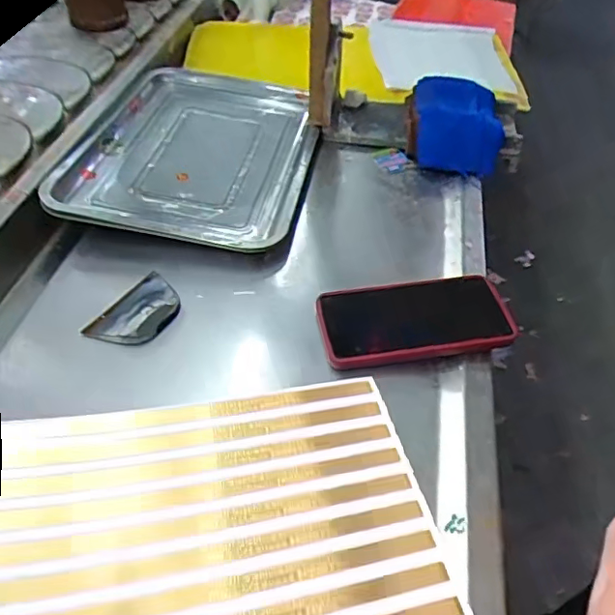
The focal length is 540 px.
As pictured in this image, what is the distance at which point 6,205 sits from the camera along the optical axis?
532 millimetres

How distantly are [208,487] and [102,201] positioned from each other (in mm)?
404

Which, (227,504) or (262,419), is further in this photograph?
(262,419)

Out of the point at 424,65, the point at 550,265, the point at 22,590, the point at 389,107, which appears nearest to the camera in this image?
the point at 22,590

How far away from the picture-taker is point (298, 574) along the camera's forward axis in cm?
23.5

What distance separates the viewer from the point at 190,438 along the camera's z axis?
275 millimetres

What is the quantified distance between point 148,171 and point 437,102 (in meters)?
0.36

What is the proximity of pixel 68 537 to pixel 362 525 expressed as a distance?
0.13 metres

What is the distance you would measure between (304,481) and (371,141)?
537mm

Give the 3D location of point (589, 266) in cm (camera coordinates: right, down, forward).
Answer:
(91.4, -13.3, 175.7)

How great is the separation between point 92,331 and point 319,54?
1.337 ft

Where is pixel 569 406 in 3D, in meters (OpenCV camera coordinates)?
(0.649, 0.246, 1.345)

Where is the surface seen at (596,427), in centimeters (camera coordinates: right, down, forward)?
(68.5, 28.6, 128.6)

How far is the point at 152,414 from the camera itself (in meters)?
0.28

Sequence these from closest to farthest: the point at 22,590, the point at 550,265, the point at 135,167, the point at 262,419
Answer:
the point at 22,590, the point at 262,419, the point at 135,167, the point at 550,265

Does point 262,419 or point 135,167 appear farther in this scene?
point 135,167

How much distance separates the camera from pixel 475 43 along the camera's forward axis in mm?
1052

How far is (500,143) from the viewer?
0.68 m

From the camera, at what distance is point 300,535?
0.25 meters

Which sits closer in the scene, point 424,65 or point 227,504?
point 227,504

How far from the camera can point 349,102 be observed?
75.1cm

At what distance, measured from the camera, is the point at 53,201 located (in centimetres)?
54.0

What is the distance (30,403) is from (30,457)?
43.6cm
